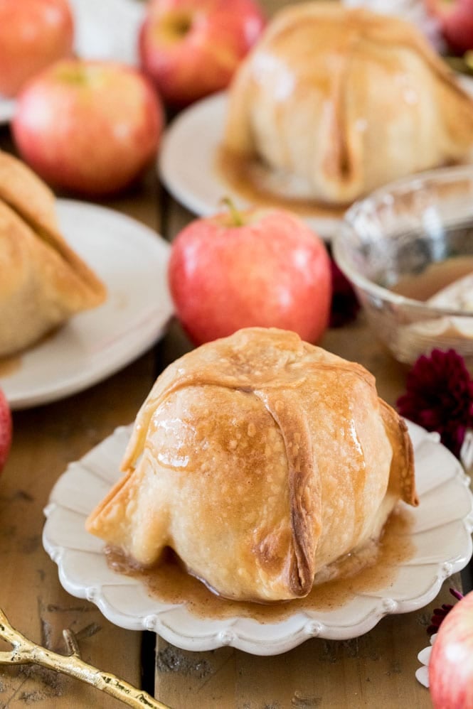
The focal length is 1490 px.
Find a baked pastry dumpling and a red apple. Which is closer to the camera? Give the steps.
Baked pastry dumpling: at (257, 467), depth ≈ 52.8 cm
Red apple: at (250, 275), depth ≈ 66.0 cm
Depths: 52.8 < 66.0
Answer: baked pastry dumpling
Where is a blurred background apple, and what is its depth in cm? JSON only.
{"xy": [87, 125], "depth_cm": 82.4}
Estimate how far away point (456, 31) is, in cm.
100.8
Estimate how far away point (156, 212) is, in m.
0.841
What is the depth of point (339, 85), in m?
0.777
